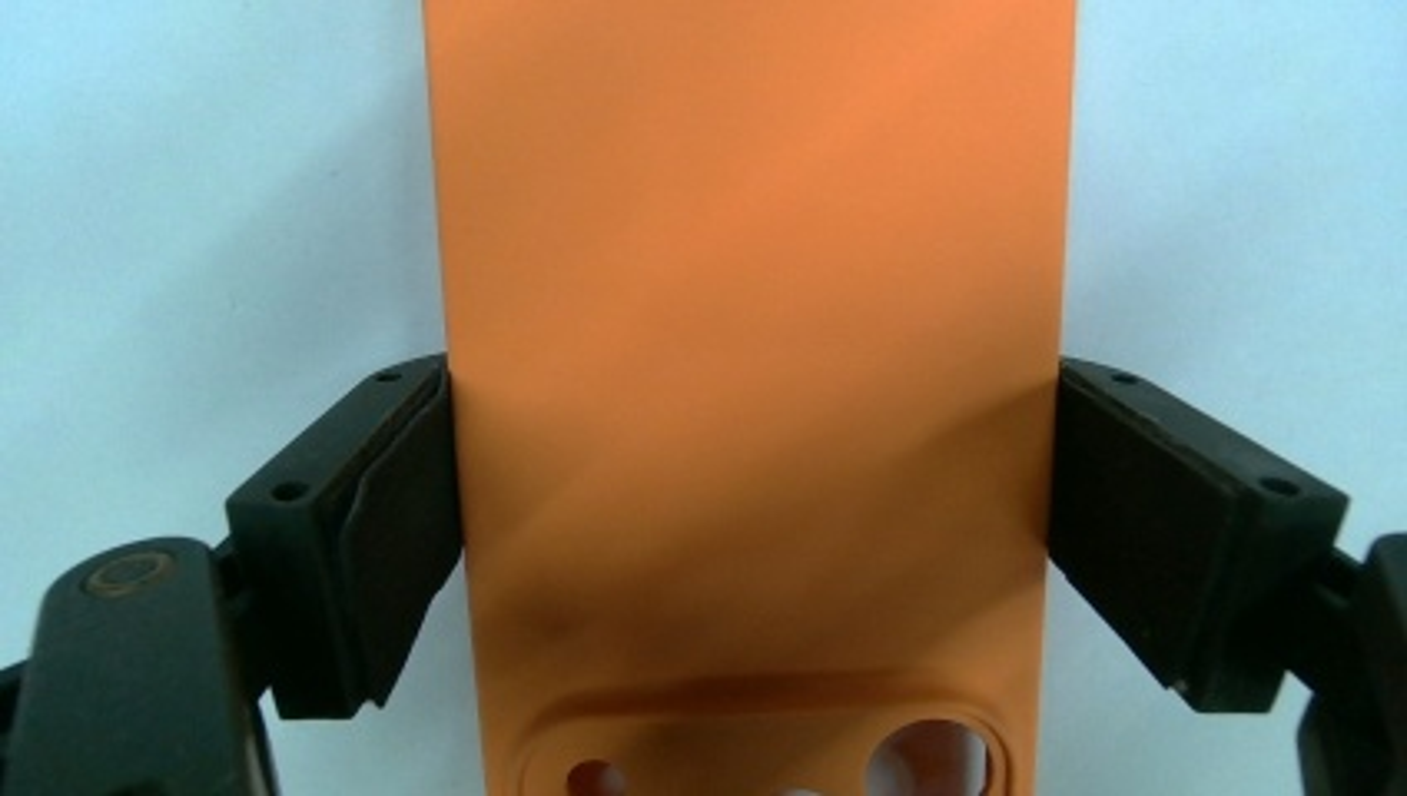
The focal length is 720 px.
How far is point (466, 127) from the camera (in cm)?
7.9
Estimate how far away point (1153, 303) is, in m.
0.105
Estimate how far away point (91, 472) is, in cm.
10.4
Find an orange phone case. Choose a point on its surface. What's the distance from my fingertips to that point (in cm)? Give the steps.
Where the fingertips would meet: at (767, 411), depth ≈ 11.2 cm
Orange phone case: at (748, 180), depth ≈ 8.0 cm
Ahead = object depth - fingertip depth = 8.0 - 11.2 = -3.2 cm
Right of the fingertips ≈ -0.5 cm
Down from the fingertips ≈ -2.6 cm
Distance = sqrt(ahead^2 + right^2 + down^2) = sqrt((-3.2)^2 + (-0.5)^2 + (-2.6)^2) = 4.2 cm
